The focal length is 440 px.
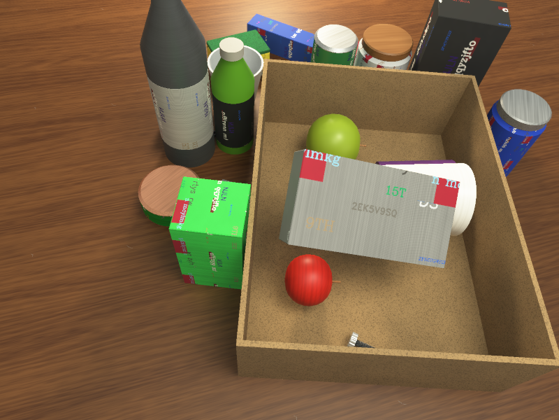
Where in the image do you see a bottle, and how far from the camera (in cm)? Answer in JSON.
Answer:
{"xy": [233, 99], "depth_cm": 57.4}

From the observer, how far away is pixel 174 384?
48.1cm

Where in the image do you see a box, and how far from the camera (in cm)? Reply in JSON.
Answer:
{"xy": [462, 37], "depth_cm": 62.5}

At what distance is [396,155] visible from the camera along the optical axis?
68.3 centimetres

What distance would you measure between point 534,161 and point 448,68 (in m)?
0.21

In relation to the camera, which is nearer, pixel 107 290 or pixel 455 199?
pixel 455 199

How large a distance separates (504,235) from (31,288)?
22.31 inches

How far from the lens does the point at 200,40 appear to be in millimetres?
506

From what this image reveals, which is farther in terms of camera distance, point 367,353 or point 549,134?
point 549,134

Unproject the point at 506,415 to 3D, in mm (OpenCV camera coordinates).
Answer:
(254, 229, 485)

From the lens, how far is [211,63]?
67.5 cm

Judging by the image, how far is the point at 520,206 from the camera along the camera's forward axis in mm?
647

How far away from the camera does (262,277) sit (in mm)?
555

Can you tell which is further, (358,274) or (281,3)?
(281,3)

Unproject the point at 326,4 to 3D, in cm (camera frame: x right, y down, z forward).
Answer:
(9.8, -42.6, 90.4)

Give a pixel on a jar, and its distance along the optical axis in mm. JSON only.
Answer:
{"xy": [517, 124], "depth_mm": 575}

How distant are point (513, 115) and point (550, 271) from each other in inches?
8.50

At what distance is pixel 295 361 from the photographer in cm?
42.6

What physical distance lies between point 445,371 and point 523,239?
0.548 feet

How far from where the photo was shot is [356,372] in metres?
0.45
